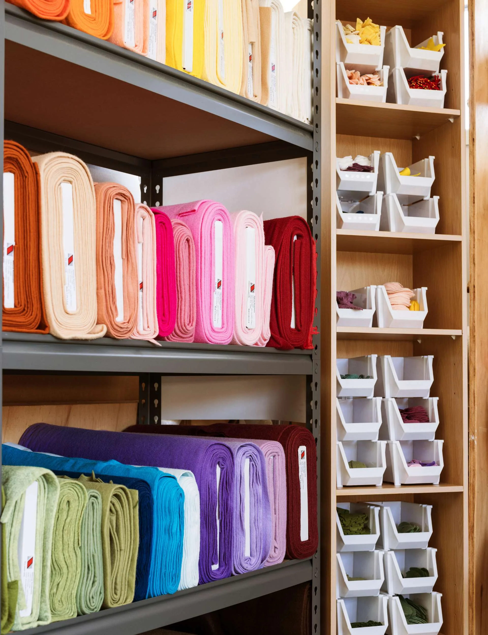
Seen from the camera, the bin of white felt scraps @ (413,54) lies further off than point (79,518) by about 0.7 meters.
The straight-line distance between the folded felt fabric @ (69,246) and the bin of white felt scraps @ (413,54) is 1.0 meters.
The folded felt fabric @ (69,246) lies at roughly 1.4 meters from the camera.
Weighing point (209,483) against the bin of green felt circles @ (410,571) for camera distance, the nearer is point (209,483).
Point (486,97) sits 2.2 meters from the camera.
